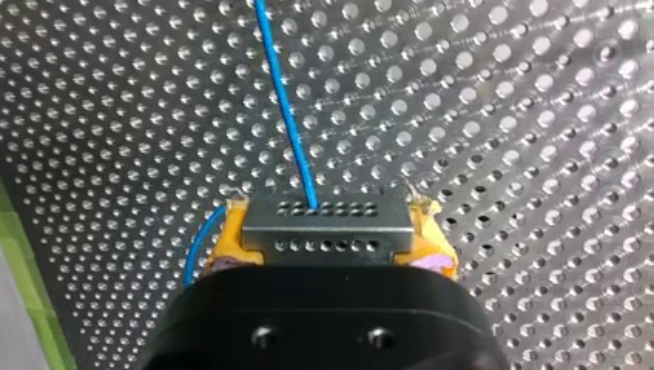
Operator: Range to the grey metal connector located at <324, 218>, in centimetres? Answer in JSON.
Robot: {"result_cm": 12.1}
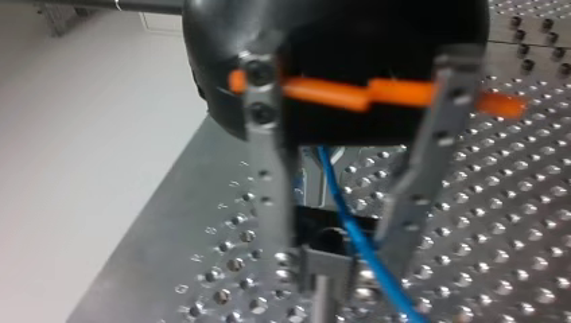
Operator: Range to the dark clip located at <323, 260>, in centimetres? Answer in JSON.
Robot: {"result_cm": 8.8}
